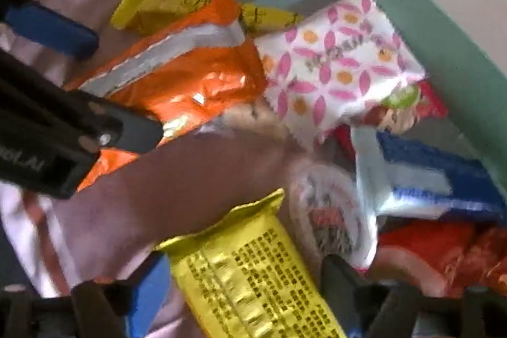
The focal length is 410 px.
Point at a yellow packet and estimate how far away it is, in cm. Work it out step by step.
Pixel: (255, 297)
Edge pixels: (202, 330), (313, 277)
Size in the image = sqrt((313 - 202)^2 + (330 - 277)^2) = 123 px
True size: about 5.0 cm
Depth = focal length * true size / size in the image = 410 * 5.0 / 123 = 16.7 cm
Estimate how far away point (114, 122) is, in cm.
14.6
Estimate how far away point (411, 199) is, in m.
0.148
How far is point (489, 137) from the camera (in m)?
0.183
